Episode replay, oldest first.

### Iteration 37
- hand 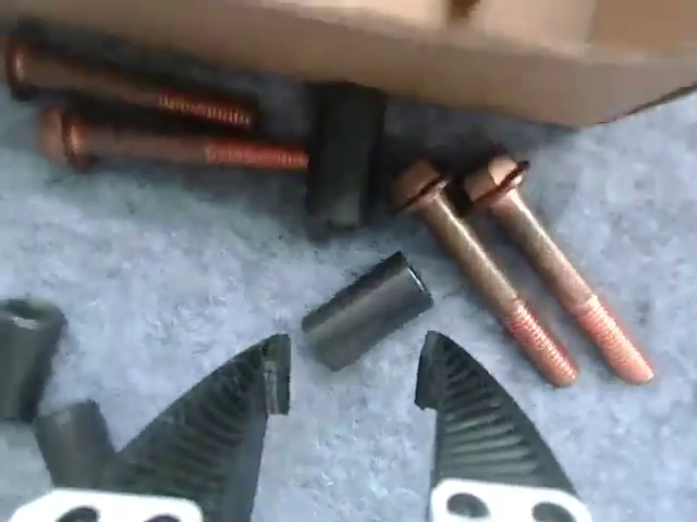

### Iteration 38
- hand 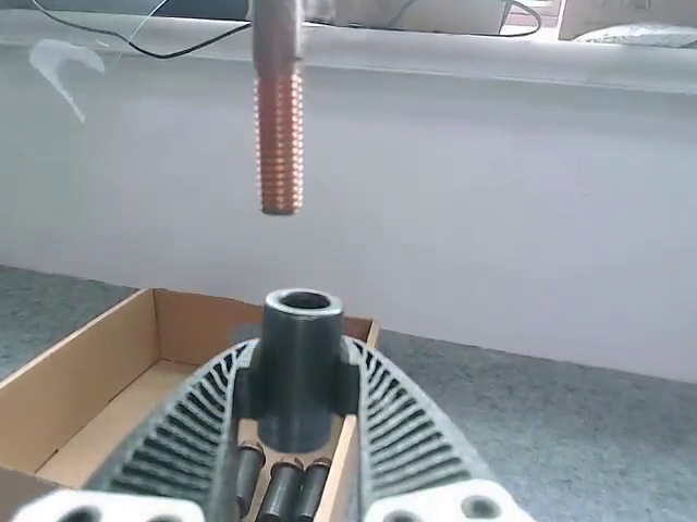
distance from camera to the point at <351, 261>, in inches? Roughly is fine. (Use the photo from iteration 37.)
6 inches
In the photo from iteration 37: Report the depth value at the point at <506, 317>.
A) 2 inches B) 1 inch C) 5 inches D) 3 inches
C)
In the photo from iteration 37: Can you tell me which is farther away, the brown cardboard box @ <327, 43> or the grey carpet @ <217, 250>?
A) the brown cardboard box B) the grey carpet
B)
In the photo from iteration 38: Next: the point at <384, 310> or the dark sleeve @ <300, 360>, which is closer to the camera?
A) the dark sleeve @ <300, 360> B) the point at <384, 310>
A)
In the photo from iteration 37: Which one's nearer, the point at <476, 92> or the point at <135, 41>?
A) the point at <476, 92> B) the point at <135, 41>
A)
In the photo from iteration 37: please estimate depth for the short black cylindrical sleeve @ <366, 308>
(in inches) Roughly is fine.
5 inches
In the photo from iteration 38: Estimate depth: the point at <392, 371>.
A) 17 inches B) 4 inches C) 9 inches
B)
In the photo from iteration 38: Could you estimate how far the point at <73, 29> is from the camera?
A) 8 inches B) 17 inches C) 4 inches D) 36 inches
B)
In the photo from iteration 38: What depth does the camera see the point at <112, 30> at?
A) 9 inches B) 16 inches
B)
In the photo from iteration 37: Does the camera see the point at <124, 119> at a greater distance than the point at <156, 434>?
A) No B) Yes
B)
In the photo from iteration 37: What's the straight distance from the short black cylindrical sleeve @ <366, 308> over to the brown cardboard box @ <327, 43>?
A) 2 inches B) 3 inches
B)
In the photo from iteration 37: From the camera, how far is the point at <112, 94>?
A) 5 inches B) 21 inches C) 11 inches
A)
